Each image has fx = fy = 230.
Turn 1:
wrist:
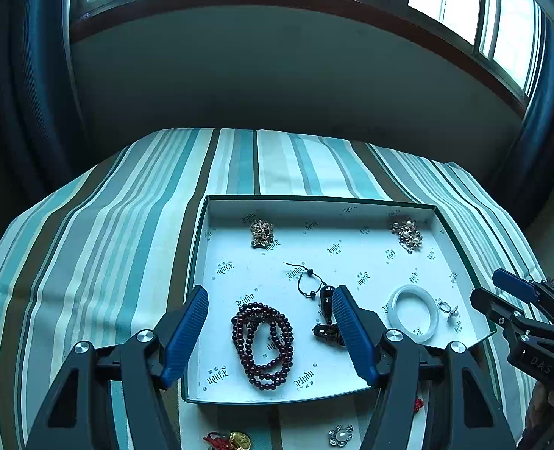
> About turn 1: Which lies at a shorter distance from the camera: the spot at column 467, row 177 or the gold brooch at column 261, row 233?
gold brooch at column 261, row 233
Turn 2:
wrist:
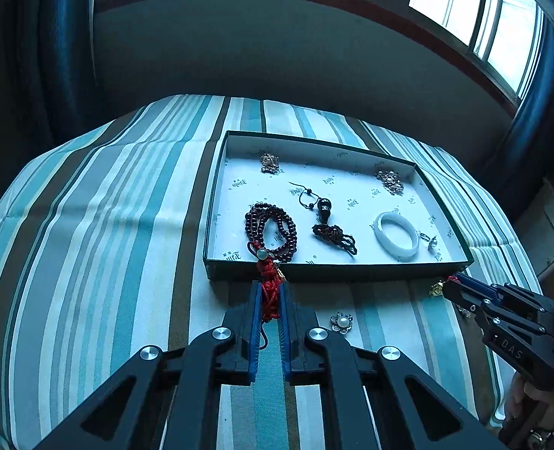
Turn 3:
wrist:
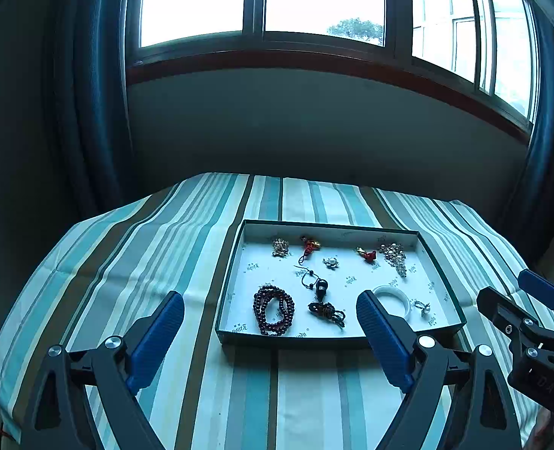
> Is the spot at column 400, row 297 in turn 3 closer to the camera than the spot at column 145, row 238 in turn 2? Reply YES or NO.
NO
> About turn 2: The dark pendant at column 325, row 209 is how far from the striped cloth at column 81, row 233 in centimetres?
28.6
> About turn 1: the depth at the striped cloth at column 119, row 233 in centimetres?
24.6
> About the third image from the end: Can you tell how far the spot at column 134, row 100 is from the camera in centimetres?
57.0
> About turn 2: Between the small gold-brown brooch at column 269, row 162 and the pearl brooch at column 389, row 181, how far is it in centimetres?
19.8
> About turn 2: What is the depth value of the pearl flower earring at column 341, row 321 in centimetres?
18.7
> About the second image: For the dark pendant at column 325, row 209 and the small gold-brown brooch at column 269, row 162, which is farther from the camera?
small gold-brown brooch
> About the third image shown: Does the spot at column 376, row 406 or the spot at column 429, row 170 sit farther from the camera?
spot at column 429, row 170
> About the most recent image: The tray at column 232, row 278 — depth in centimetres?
30.8
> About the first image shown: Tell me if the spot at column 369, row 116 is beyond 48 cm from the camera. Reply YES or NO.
YES
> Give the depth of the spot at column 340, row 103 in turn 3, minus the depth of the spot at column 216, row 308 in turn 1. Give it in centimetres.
51.9
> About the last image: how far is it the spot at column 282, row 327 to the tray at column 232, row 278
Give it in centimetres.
9.8
